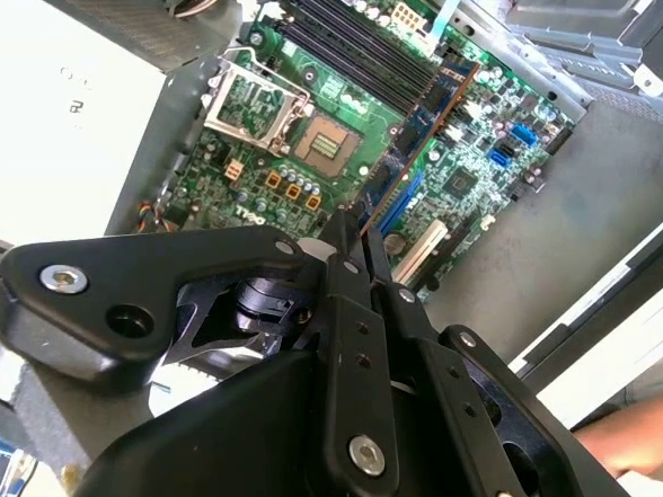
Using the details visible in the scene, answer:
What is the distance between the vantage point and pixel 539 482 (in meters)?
0.09

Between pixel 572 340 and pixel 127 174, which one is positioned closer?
pixel 127 174

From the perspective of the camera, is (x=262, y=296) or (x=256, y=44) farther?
(x=256, y=44)

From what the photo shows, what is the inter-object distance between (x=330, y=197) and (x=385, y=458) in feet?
1.03

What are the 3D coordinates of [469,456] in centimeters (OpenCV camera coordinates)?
(2.1, 3.3, 6.8)

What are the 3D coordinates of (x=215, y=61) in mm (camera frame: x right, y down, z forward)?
(-75, -121, 290)

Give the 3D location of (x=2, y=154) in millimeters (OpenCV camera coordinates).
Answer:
(-149, -42, 202)

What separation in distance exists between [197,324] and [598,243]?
267mm

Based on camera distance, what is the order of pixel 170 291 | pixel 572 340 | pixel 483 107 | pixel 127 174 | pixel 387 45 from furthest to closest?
pixel 483 107, pixel 387 45, pixel 572 340, pixel 127 174, pixel 170 291

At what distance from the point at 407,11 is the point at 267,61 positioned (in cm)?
10.1

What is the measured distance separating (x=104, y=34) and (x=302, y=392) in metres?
0.18

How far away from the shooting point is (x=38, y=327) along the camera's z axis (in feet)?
0.21

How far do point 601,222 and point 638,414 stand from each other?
57.3 cm

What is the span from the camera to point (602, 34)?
20.6cm

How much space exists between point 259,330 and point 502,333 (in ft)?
0.83

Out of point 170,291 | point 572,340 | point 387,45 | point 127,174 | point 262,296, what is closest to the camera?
point 170,291

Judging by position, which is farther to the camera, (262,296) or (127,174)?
(127,174)

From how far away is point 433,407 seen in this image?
81mm

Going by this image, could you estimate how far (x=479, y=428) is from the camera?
0.251 ft

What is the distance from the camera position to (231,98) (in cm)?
32.7

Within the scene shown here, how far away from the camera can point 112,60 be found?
18.4cm

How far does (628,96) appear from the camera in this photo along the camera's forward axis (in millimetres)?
258

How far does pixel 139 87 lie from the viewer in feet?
0.62
